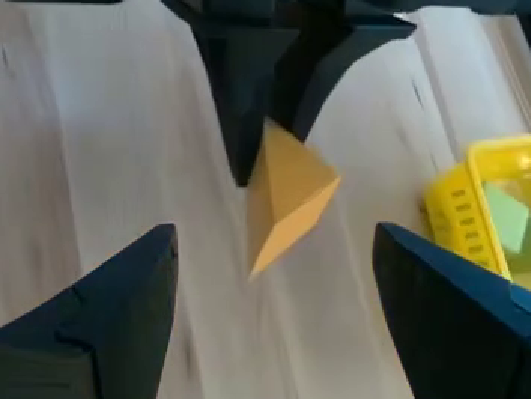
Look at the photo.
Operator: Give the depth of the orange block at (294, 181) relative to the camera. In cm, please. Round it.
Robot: 18 cm
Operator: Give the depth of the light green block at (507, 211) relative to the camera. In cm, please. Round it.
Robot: 26 cm
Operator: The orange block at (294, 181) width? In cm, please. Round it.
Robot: 3 cm
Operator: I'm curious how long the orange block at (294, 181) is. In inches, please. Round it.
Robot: 2 in
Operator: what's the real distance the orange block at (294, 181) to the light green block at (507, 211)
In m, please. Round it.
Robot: 0.15 m
